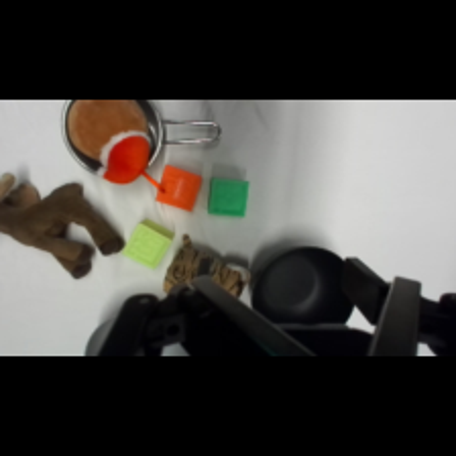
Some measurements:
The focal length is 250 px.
Which object, the tabletop @ x=347, y=174 or the red block @ x=180, y=188, has more distance to the camera?
Answer:
The tabletop is the farther one.
Is the red block @ x=180, y=188 small enough across to fit a 10 centimetres opening?
Answer:
yes
How far into the scene is the green block @ x=229, y=196, counting from the camera (cm)?
Answer:
That's 38.2 centimetres.
